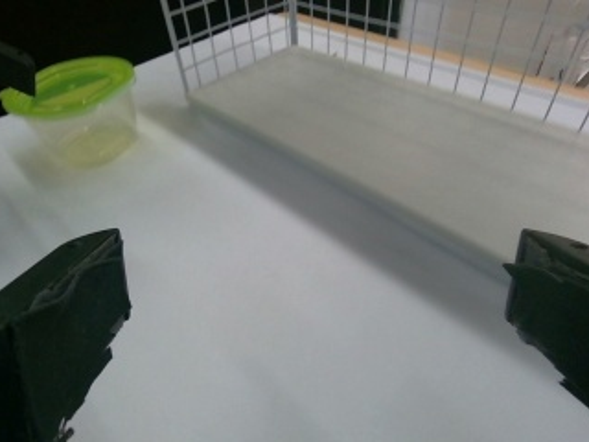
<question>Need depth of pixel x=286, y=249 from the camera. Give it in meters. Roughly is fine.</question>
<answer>0.26</answer>
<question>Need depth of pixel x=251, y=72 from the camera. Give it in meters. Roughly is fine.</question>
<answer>0.42</answer>
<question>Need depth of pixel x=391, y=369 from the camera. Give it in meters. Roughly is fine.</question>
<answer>0.20</answer>
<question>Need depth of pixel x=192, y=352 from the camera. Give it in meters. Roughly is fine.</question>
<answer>0.22</answer>
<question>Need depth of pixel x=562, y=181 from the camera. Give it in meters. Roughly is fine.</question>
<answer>0.27</answer>
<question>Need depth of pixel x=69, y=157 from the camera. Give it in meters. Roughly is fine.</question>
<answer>0.34</answer>
